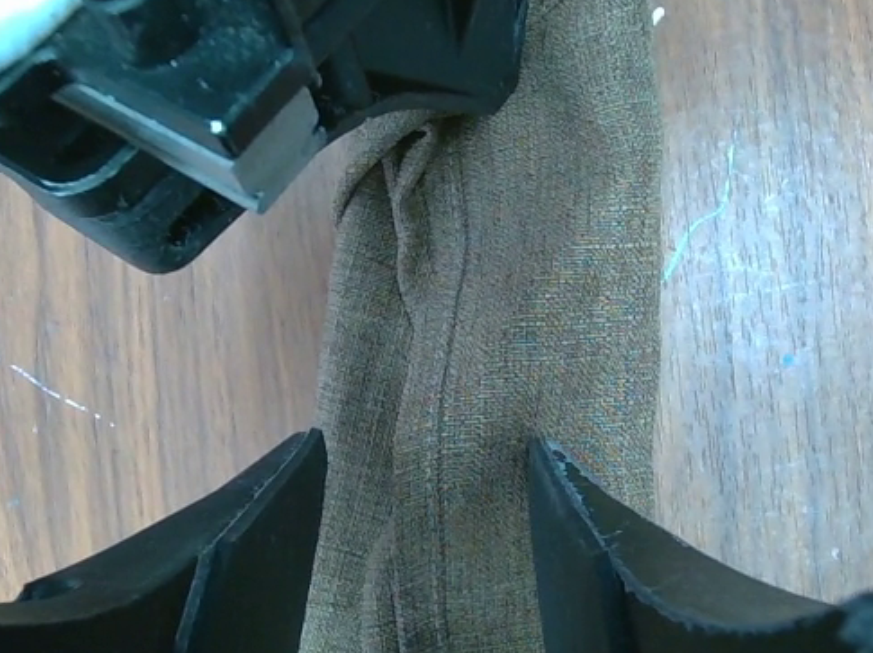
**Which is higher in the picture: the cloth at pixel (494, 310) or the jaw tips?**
The cloth at pixel (494, 310) is higher in the picture.

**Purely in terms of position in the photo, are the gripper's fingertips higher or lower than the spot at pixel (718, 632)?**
The gripper's fingertips are higher in the photo.

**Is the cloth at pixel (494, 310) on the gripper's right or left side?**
Right, no doubt.

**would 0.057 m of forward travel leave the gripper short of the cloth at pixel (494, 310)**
No

